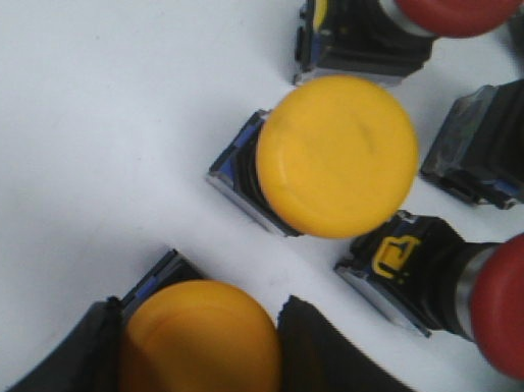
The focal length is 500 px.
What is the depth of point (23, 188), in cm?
17.9
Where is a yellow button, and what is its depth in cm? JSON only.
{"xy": [336, 148], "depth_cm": 11.5}
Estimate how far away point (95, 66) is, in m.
0.181
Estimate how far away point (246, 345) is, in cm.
11.2
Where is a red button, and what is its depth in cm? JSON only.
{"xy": [498, 294], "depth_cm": 11.9}
